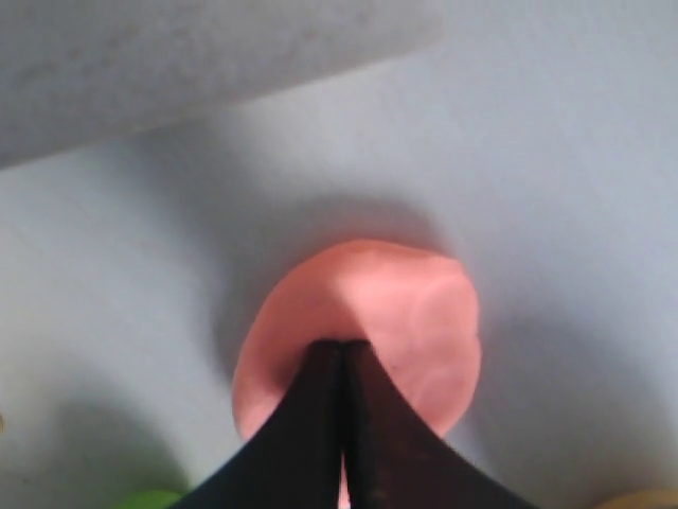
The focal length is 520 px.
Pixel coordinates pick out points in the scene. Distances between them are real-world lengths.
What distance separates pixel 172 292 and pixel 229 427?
0.127ft

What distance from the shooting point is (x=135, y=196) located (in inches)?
4.40

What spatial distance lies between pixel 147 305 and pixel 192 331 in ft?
0.04

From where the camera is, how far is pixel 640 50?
0.318 feet

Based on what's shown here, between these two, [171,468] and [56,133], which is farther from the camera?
[171,468]

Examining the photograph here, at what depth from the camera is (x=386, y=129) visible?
0.10m

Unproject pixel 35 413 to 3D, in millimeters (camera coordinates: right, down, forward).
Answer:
(-76, 45, 132)

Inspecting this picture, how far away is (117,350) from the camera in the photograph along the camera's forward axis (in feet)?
0.41

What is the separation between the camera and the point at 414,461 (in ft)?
0.23

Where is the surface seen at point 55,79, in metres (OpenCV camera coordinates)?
(-0.056, -0.031, 0.104)

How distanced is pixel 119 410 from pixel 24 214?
0.172 feet

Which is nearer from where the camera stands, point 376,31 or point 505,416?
point 376,31

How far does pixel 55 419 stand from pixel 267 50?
4.14 inches

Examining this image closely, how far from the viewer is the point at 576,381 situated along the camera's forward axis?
0.393 ft

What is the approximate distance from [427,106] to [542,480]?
96 mm

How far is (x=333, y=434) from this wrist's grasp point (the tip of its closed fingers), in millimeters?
38

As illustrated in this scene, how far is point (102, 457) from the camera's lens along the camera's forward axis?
136 millimetres

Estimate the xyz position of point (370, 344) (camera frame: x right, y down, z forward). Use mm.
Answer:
(7, 24, 113)

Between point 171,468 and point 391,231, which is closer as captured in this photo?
point 391,231

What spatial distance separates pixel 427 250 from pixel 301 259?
0.090ft

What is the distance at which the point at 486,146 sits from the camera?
0.10 meters

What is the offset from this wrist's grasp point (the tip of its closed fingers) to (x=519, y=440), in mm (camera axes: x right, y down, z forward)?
(42, 16, 6)

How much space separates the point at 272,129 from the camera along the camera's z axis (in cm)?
10.5

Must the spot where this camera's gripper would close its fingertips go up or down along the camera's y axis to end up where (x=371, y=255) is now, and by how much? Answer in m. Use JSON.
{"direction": "up", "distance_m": 0.029}

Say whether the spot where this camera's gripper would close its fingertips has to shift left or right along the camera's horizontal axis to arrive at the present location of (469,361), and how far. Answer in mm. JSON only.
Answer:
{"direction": "right", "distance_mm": 28}
